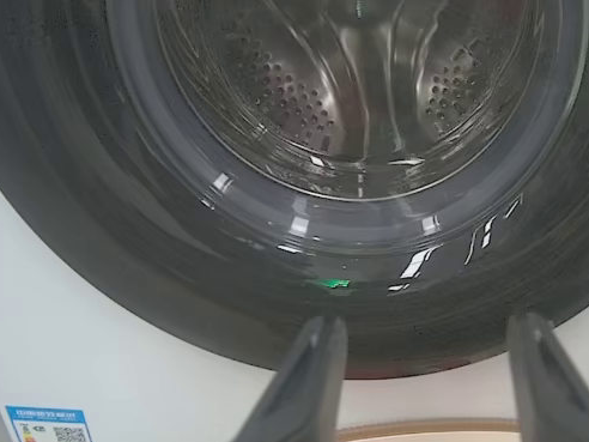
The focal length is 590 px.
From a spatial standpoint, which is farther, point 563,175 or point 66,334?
point 66,334

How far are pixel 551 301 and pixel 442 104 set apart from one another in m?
0.166

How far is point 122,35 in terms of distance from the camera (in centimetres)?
40.2

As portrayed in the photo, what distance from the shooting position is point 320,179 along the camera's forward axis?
0.458 m

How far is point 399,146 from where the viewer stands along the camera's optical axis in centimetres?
43.7

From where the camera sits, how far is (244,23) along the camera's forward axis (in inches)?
16.23

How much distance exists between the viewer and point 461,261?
41.7 cm

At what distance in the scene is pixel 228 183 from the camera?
45.7 cm

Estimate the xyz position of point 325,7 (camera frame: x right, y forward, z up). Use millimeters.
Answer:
(22, 397, 142)

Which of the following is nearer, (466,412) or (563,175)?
(563,175)

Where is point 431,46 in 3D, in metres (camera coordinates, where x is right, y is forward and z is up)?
(0.094, 0.394, 0.121)

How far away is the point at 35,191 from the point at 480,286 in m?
0.306

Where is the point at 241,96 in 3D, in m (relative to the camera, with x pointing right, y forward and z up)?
(-0.036, 0.439, 0.089)

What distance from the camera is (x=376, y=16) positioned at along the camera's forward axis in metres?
0.392

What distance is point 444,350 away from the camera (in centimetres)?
43.0

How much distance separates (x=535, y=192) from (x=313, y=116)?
0.172 m

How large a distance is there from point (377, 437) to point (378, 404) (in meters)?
0.030

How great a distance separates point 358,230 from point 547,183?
152 mm

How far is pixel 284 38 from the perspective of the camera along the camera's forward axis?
414 millimetres

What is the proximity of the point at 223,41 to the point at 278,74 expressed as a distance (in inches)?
1.66
